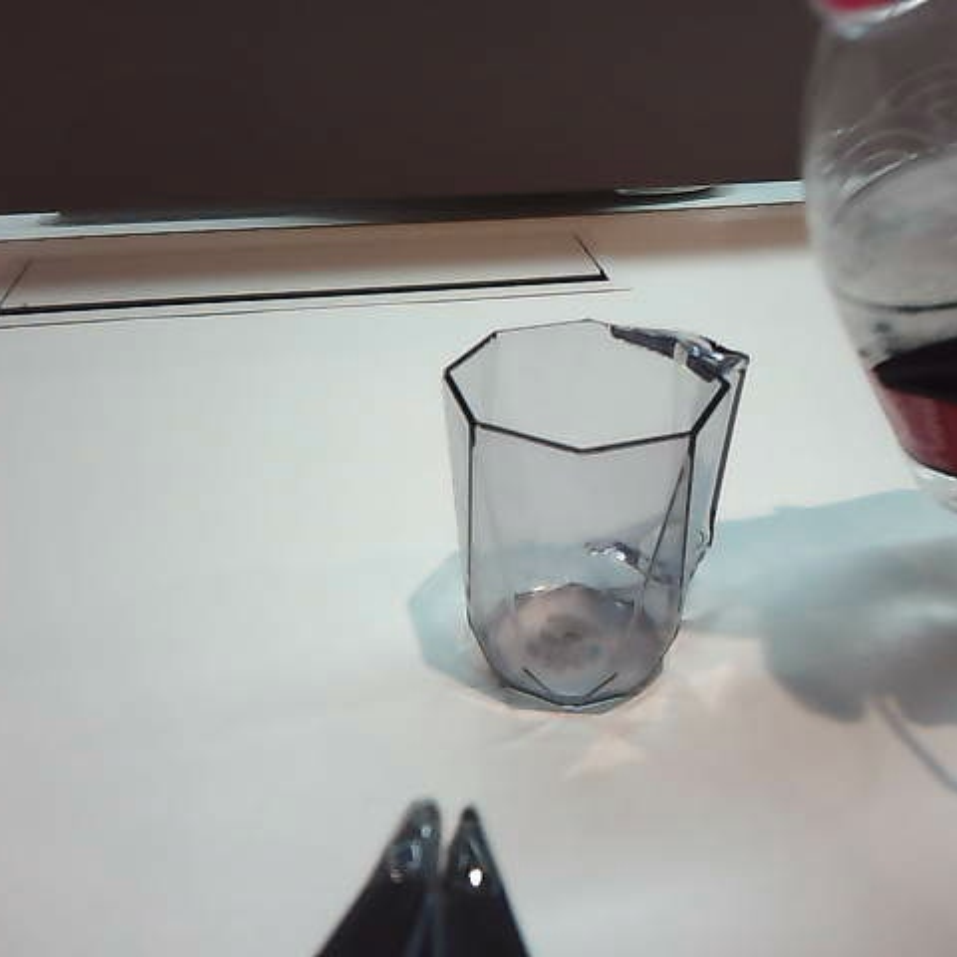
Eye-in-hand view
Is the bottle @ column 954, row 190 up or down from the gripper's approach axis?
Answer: up
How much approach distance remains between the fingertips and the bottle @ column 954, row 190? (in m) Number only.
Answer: 0.175
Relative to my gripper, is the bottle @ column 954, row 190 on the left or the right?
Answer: right
